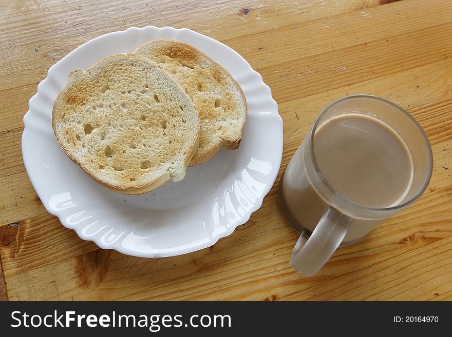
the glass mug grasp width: 7.4 cm
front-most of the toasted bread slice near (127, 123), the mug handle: the mug handle
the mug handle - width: 2.2 cm
